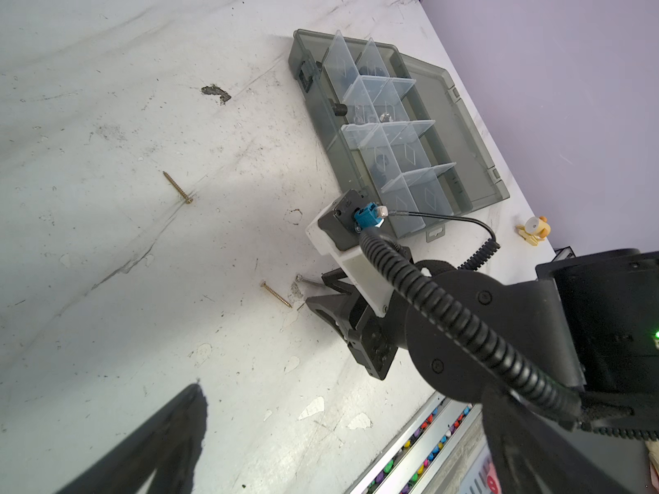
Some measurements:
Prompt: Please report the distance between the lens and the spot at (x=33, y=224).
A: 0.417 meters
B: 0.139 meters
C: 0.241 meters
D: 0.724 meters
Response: C

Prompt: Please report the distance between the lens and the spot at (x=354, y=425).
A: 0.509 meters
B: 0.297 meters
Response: B

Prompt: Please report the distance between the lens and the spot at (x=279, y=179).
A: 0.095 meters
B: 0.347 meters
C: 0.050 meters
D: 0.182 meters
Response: B

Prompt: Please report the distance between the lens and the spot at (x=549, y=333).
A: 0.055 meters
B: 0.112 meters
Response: B

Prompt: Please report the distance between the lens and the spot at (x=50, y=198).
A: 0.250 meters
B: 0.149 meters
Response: A

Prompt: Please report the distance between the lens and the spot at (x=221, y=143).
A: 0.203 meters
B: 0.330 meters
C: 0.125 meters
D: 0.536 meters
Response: B

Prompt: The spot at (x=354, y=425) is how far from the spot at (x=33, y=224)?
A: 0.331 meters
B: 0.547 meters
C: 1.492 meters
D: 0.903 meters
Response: A

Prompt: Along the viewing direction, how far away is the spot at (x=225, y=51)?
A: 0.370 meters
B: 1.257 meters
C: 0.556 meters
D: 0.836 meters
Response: A

